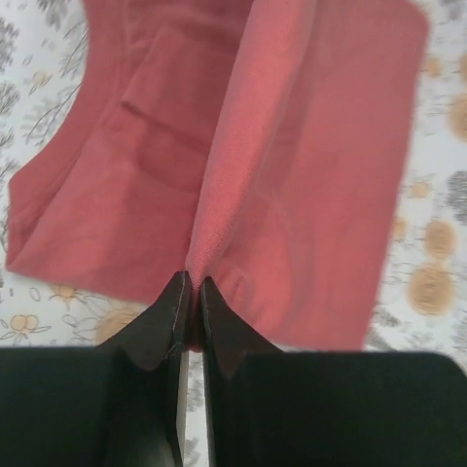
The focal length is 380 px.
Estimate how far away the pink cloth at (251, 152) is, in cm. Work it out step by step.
Physical size ≈ 25.1 cm
Edges: (68, 115), (397, 183)
Size in the image = √((397 − 68)² + (183 − 115)²) = 336 px
Depth = focal length × physical size ÷ size in the image = 380 × 25.1 ÷ 336 = 28.4 cm
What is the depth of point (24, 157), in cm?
26.1
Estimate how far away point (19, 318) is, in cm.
25.5
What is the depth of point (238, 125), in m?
0.17
